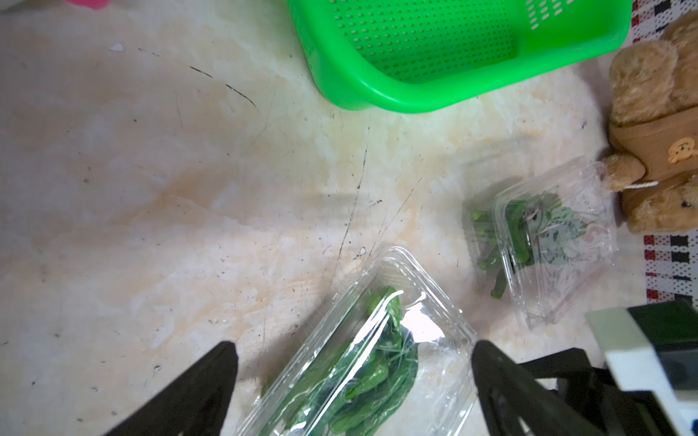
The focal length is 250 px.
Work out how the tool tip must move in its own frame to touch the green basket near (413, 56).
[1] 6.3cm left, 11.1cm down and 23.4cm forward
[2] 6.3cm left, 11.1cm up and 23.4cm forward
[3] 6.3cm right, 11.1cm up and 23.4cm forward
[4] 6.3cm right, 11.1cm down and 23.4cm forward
3
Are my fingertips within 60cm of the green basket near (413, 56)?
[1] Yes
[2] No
1
